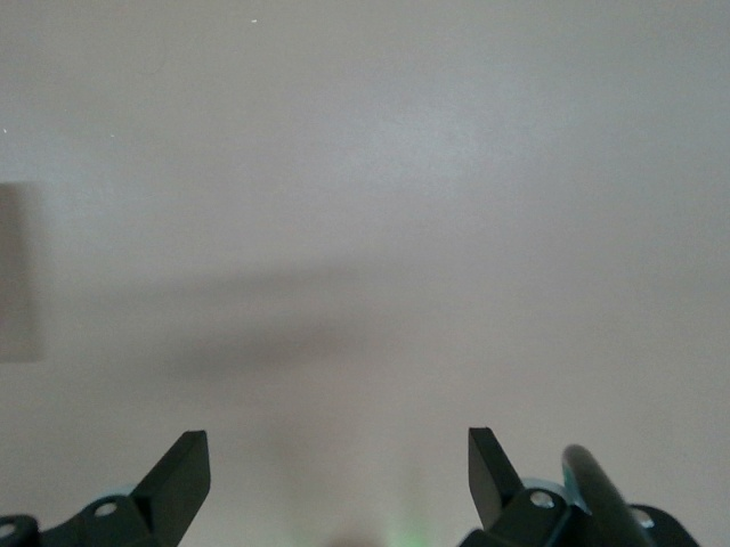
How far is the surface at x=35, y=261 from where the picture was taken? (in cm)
61.0 centimeters
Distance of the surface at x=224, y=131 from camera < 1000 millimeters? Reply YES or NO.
YES
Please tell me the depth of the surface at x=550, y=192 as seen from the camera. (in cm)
59.8 centimeters
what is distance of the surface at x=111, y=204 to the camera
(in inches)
23.5 inches
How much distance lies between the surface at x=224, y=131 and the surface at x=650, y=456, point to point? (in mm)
782 millimeters
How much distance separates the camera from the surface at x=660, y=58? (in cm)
56.9 centimeters
